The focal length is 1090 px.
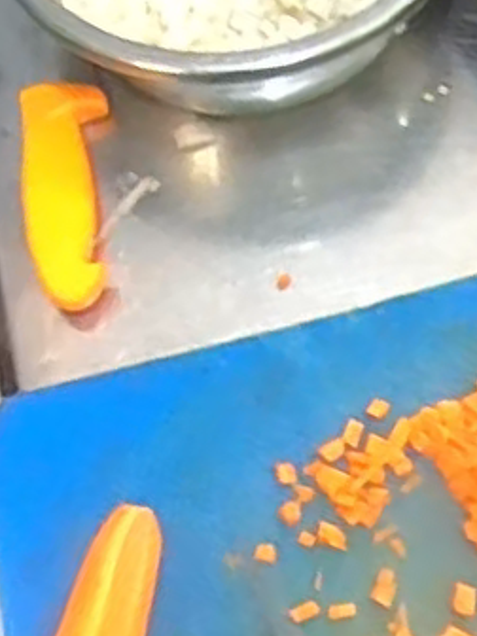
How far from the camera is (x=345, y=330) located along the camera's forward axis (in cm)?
54.5

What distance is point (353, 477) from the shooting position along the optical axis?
0.52 m

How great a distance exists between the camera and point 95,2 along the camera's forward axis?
2.008 ft

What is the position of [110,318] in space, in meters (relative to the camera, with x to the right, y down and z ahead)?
(-0.068, 0.000, 0.588)

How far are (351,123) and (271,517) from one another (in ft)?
0.84

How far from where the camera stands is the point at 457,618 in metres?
0.49

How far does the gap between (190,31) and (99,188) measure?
10.1 cm

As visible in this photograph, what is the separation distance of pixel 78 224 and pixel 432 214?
19.0 cm

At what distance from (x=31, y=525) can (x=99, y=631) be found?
66 millimetres

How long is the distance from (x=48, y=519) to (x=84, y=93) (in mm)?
247

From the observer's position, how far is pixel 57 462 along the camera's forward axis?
0.53m

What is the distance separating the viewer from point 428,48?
0.64m

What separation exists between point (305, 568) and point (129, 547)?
82 mm

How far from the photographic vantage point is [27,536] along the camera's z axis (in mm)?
525

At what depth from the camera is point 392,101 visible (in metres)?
0.65

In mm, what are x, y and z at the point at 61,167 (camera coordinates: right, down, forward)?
(-95, -82, 596)

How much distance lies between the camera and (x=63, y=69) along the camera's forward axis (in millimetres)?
668

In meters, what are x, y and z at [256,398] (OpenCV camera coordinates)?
(0.009, 0.039, 0.538)

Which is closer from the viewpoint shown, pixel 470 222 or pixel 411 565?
pixel 411 565

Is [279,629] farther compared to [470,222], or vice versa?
[470,222]
